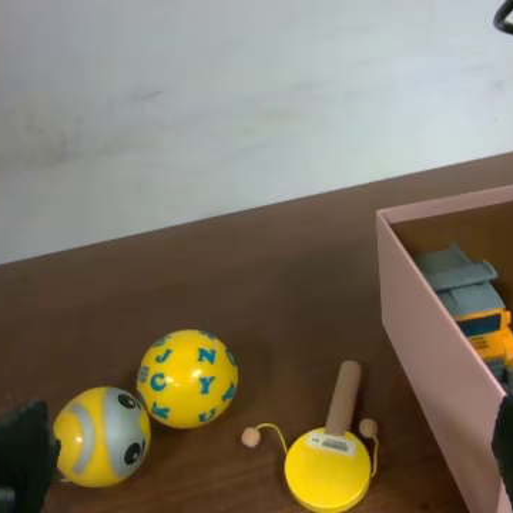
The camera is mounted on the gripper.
If the arm picks up the wooden handle and sets it down on the ball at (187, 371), is its sideways motion in the image leftward?
(a) yes
(b) no
Answer: (a)
Measuring horizontal pixel position from the image's left edge, is the wooden handle farther from that edge than the ball?
(a) no
(b) yes
Answer: (b)
